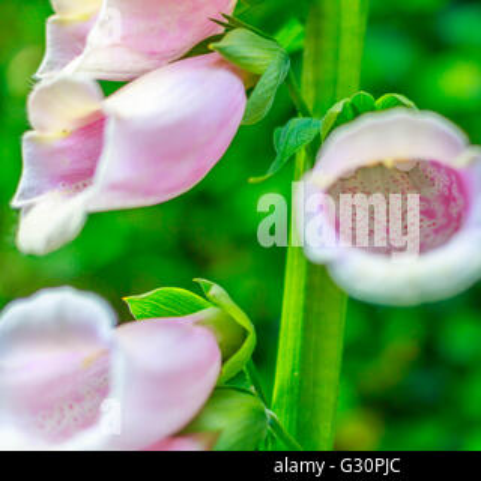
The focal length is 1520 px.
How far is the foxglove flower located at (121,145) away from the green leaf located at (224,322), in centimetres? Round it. 4 cm.
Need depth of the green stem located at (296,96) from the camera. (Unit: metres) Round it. 0.26 m.
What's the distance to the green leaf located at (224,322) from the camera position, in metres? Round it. 0.25 m.
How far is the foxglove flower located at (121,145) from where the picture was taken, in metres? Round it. 0.23 m.
